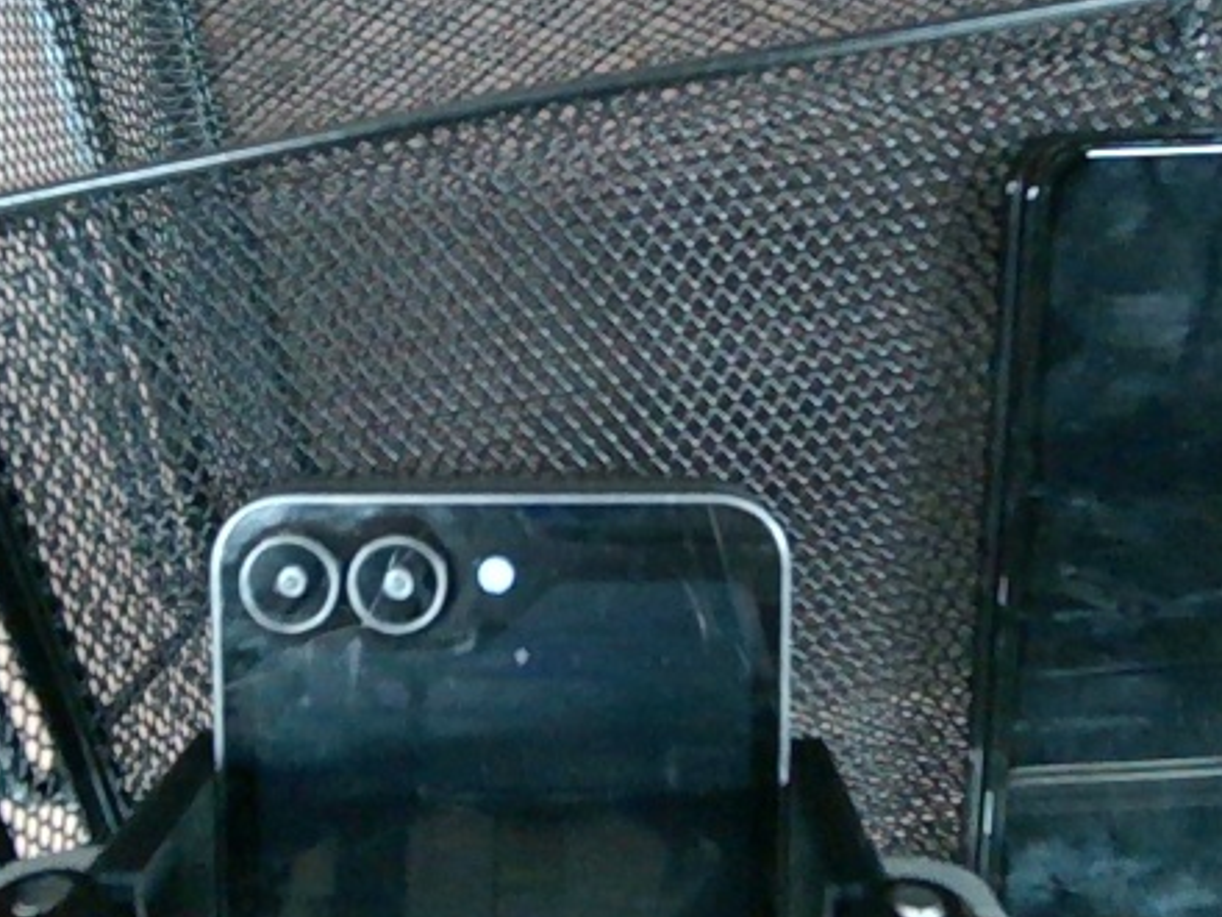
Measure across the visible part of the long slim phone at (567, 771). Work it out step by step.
True size ≈ 7.3 cm
Opposite edges: (220, 771), (784, 771)
Size in the image = 784 − 220 = 564 px
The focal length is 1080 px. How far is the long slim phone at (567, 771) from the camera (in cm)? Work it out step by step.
Depth = focal length × true size / size in the image = 1080 × 7.3 / 564 = 14.0 cm
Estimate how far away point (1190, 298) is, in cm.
14.0
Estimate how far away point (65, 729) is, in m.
0.168
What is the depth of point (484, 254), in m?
0.274
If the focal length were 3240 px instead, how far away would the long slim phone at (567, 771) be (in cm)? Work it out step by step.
Depth = focal length × true size / size in the image = 3240 × 7.3 / 564 = 41.9 cm
